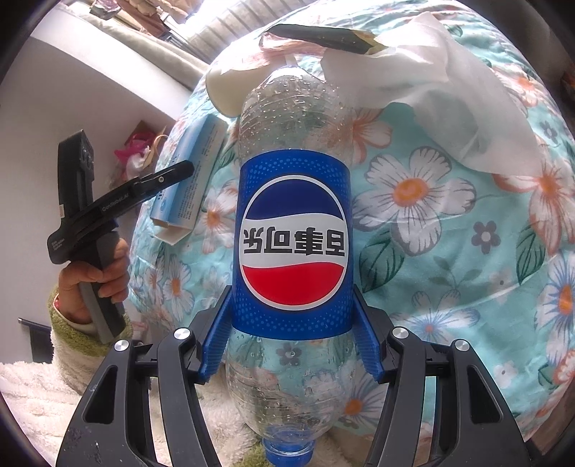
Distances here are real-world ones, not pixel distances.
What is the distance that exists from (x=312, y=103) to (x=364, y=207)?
0.231 ft

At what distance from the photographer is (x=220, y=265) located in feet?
0.622

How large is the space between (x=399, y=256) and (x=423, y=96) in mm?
120

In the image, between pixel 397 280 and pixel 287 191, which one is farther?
pixel 397 280

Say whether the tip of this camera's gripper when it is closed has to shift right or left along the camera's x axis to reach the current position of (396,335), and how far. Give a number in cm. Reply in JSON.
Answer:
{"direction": "right", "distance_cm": 3.8}

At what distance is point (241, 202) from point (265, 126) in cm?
4.4

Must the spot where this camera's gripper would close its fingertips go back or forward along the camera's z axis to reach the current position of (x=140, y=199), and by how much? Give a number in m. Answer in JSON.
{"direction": "forward", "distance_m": 0.026}

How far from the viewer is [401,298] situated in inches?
4.55

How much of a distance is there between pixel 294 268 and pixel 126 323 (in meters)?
0.229

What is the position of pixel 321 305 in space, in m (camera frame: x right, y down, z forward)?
(0.012, 0.029, 0.090)

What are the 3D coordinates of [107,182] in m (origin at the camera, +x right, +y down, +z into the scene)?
(-1.284, -0.373, 1.090)

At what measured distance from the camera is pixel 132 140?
0.962m

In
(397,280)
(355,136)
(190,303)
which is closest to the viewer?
(397,280)

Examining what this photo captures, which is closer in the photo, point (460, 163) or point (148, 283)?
point (460, 163)

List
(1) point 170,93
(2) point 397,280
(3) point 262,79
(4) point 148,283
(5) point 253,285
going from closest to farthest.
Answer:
(5) point 253,285, (2) point 397,280, (3) point 262,79, (4) point 148,283, (1) point 170,93

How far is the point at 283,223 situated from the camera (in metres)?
0.093

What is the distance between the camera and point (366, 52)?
0.377ft

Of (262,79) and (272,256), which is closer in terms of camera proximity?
(272,256)

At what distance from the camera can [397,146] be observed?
5.05 inches

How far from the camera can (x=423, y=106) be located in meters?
0.119

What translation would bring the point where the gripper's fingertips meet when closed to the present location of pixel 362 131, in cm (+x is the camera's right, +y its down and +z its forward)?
(5.0, -11.4, 1.6)

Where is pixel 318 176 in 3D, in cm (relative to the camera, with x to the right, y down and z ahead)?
(1.1, -2.8, 9.9)

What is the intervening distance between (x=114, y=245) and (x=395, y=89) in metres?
0.286

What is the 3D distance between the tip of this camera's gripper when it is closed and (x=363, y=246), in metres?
0.051

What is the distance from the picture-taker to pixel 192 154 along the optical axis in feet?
0.706

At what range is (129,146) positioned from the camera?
97.0 centimetres

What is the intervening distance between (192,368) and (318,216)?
7.9cm
